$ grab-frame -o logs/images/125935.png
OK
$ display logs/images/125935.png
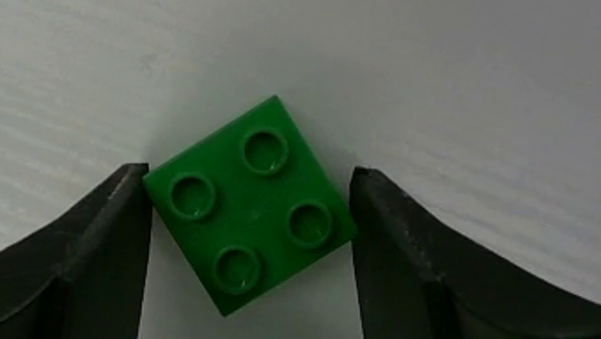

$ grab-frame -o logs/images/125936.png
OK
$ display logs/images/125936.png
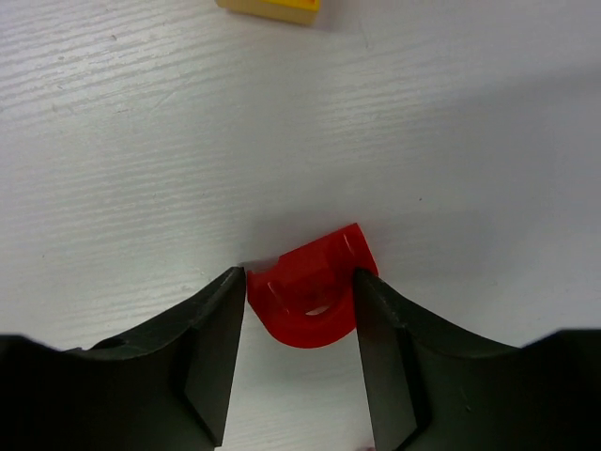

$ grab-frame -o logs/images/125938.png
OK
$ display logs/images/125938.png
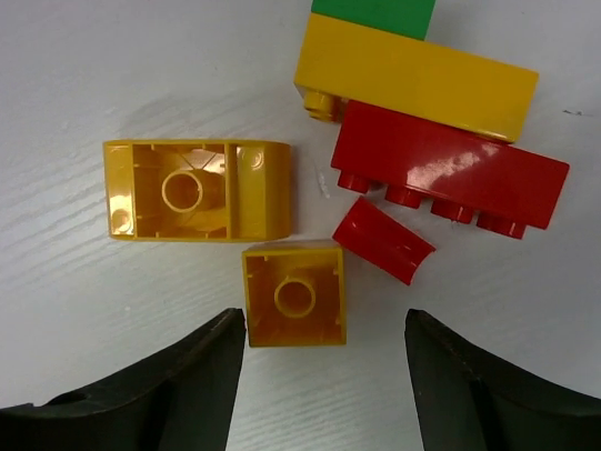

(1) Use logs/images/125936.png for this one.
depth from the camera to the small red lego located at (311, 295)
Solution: ~144 mm.
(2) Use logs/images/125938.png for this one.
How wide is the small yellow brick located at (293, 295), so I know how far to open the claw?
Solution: ~31 mm.
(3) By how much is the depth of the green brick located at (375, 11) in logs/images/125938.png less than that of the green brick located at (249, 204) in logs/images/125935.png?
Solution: 24 mm.
